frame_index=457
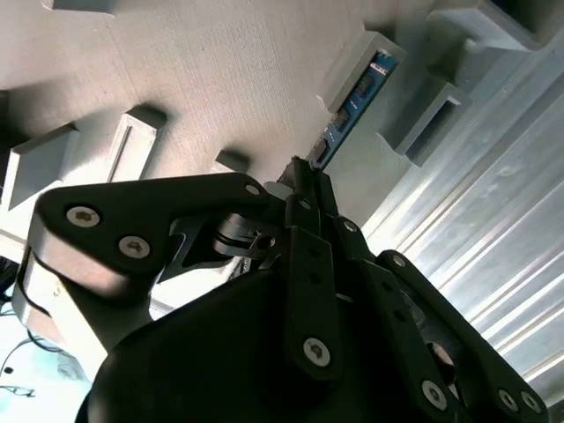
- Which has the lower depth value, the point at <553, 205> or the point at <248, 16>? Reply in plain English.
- The point at <248, 16> is in front.
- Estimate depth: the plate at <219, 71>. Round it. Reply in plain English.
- Close to 16 cm.
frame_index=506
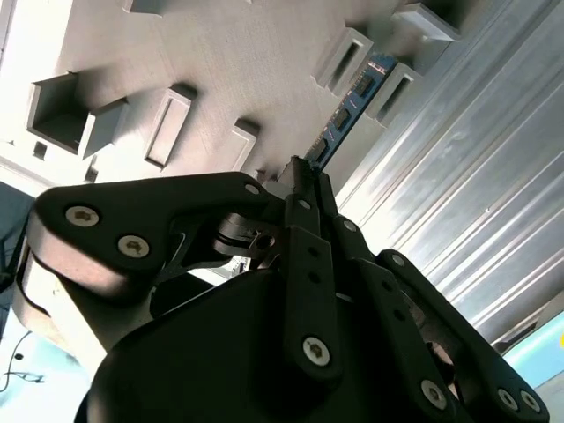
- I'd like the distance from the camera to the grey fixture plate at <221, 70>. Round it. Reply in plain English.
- 22 cm.
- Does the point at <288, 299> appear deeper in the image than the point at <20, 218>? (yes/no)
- No
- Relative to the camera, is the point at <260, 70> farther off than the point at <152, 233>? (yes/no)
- Yes
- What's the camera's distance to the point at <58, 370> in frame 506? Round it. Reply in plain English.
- Somewhere near 148 cm.
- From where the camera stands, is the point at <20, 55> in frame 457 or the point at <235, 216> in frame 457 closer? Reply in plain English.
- Going with the point at <235, 216> in frame 457.
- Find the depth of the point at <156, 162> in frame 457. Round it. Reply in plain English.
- Around 18 cm.
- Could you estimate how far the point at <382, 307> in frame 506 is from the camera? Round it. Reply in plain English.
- Approximately 9 cm.
